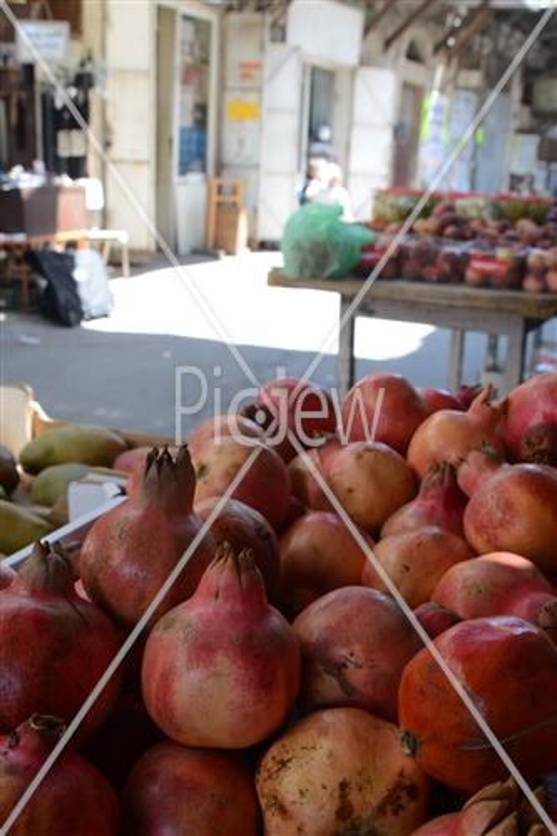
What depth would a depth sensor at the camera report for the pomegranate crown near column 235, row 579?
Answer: 32.5 inches
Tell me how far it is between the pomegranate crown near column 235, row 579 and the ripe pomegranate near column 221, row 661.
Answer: 1.9 inches
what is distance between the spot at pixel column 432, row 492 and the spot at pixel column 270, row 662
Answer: 6.5 inches
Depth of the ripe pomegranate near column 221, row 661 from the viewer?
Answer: 32.3 inches
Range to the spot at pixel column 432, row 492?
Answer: 35.8 inches
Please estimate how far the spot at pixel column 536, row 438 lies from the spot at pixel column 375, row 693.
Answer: 8.3 inches
